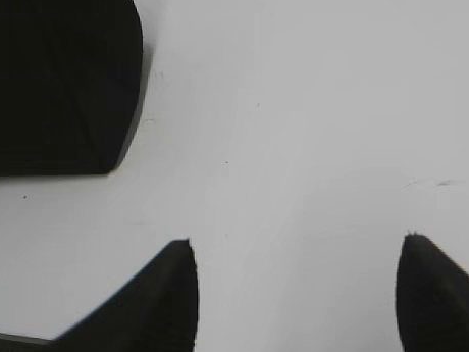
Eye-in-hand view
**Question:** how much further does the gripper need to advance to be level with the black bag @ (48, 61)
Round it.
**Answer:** 23 centimetres

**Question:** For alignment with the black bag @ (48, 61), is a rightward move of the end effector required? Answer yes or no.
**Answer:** no

